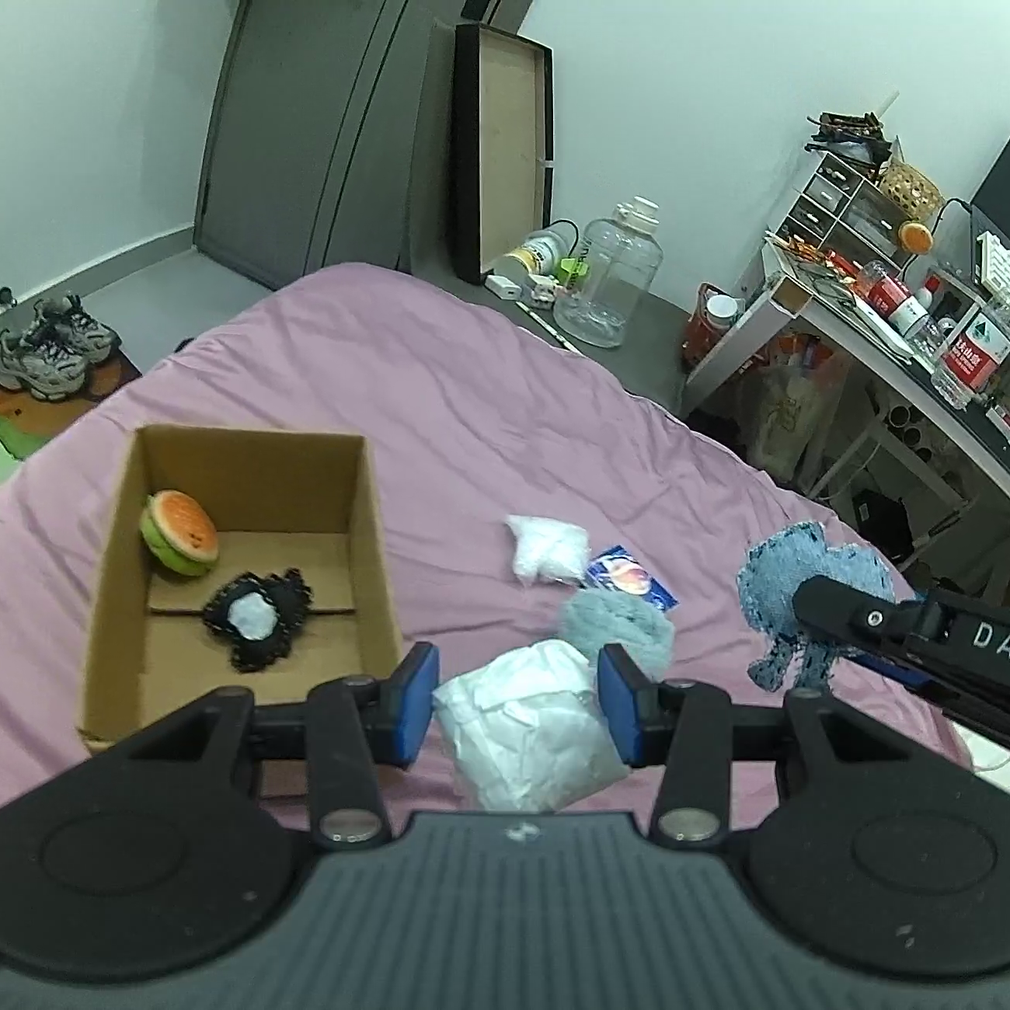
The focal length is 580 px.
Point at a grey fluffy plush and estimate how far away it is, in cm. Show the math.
Pixel: (594, 618)
Edge pixels: (559, 615), (672, 644)
Apparent span = sqrt((672 - 559)**2 + (644 - 615)**2) = 117 px
True span ~ 7.5 cm
Depth = focal length * true span / apparent span = 580 * 7.5 / 117 = 37.2 cm
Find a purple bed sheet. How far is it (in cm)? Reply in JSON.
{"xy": [482, 422], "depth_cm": 55.0}
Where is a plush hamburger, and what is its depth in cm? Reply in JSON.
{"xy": [175, 527], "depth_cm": 30.7}
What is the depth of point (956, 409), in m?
0.579
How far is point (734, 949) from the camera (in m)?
0.040
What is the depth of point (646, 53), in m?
0.789
